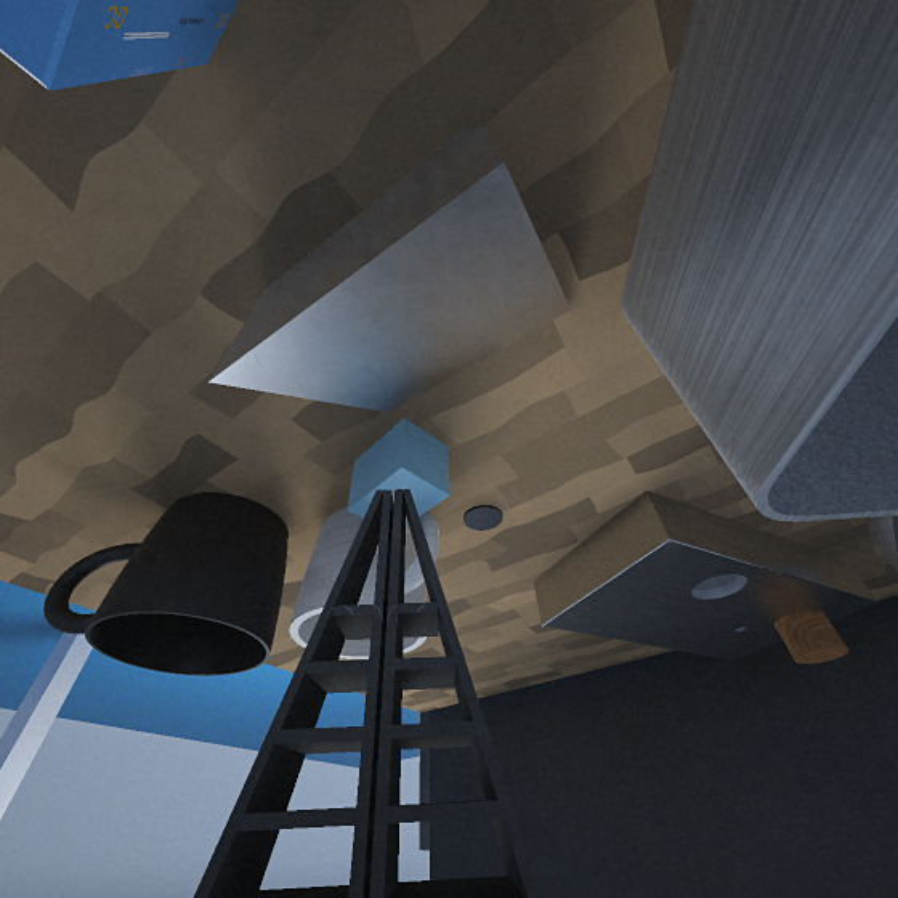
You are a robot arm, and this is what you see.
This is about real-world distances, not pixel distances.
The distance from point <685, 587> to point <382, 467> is 21.7cm.
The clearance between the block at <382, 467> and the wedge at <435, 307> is 0.7cm.
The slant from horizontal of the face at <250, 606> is 88 degrees.
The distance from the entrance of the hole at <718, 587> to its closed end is 0.7cm.
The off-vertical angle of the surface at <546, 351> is 90 degrees.
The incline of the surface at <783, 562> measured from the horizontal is 90 degrees.
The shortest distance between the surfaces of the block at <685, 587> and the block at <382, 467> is 12.8cm.
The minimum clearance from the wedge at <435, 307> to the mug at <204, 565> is 10.7cm.
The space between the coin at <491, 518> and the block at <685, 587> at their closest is 6.7cm.
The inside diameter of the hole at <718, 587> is 3.4cm.
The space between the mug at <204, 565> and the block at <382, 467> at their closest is 6.6cm.
